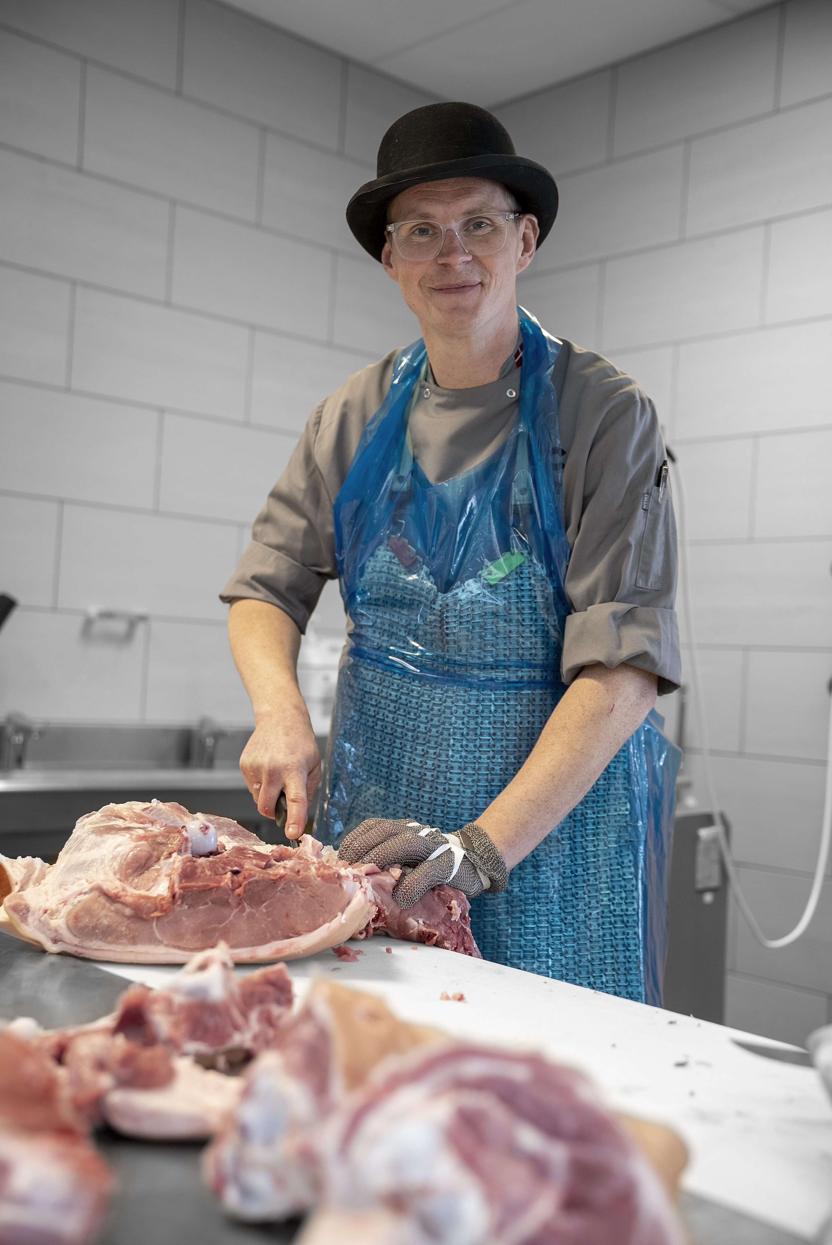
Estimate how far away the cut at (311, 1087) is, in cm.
98.0
